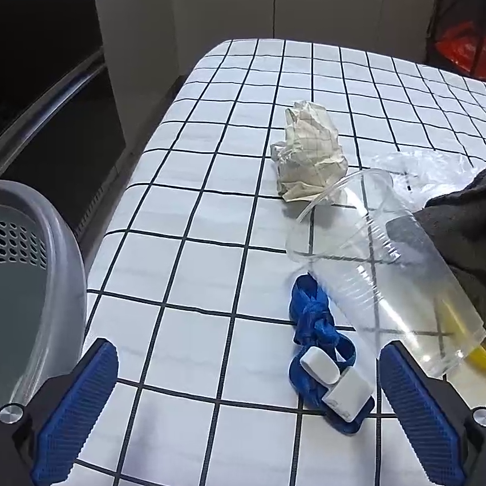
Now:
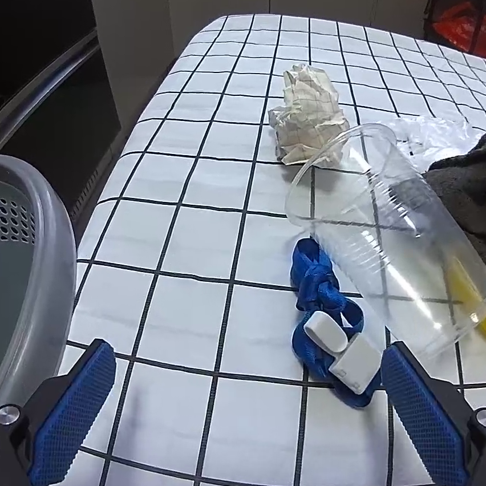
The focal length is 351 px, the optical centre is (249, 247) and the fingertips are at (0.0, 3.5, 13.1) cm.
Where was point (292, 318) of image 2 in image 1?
[289, 351]
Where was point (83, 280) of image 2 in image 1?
[93, 310]
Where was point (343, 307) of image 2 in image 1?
[337, 343]
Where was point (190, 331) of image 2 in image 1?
[194, 360]
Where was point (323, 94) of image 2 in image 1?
[323, 132]
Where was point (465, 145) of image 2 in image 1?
[461, 180]
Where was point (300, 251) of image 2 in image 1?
[299, 288]
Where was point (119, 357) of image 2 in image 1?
[126, 384]
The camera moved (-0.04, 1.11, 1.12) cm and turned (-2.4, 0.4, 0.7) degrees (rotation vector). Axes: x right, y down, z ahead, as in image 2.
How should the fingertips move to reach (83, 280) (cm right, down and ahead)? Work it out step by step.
Match in image 1: (93, 310)
Lens distortion: too large to triangulate
Depth by eye: about 17.0 cm
Right of the camera: about -8.8 cm
Down from the camera: about 1.8 cm
Offset = (right, down, depth) - fingertips = (-8.8, 1.8, 17.0) - (0.0, 3.5, 13.1) = (-8.8, -1.7, 3.9) cm
Between the fingers? no
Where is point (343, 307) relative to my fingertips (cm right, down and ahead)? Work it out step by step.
Match in image 1: (337, 343)
Lens distortion: too large to triangulate
Depth by eye: about 13.9 cm
Right of the camera: about 3.9 cm
Down from the camera: about 2.5 cm
Offset = (right, down, depth) - fingertips = (3.9, 2.5, 13.9) - (0.0, 3.5, 13.1) = (3.9, -1.0, 0.8) cm
Between the fingers? maybe
